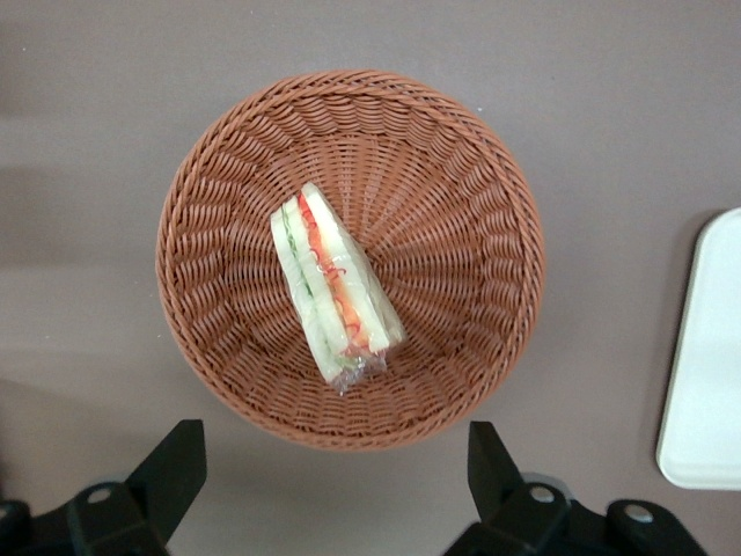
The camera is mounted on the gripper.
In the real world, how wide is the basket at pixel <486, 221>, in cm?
about 28.7 centimetres
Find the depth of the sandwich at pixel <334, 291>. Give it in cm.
about 29.3 centimetres
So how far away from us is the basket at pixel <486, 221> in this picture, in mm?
about 357 millimetres
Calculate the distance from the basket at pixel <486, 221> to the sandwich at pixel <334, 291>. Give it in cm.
about 14.3 centimetres
